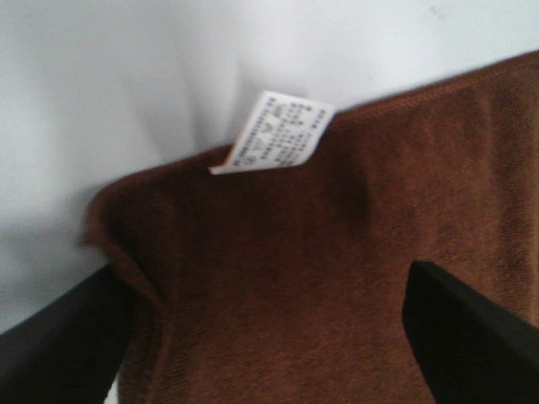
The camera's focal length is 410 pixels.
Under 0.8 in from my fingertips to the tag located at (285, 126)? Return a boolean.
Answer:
false
